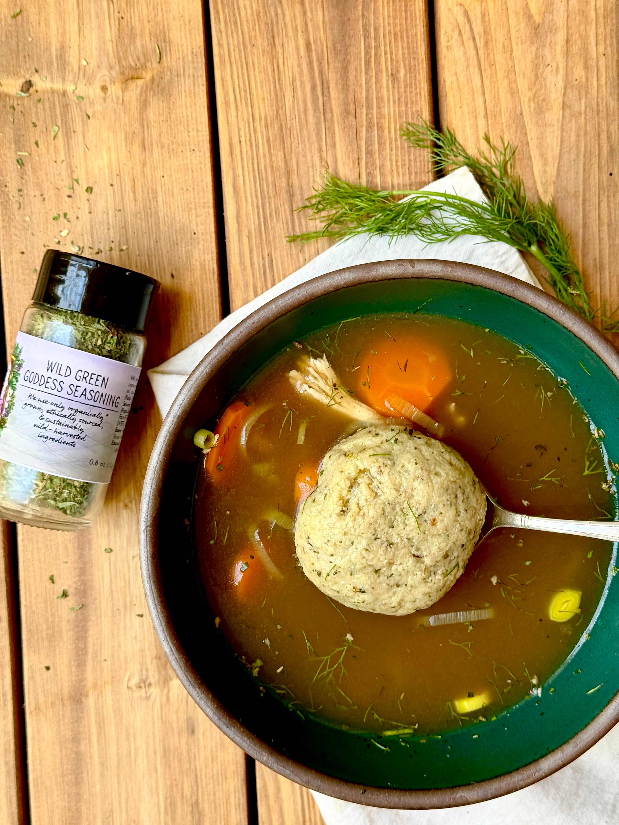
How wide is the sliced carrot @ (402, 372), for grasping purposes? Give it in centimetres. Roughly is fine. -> 3
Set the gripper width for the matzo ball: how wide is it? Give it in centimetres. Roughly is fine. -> 6
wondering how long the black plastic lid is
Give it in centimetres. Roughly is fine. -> 4
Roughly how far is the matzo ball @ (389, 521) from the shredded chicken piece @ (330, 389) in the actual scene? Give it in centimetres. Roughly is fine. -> 6
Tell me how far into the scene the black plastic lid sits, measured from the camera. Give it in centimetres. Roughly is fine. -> 32
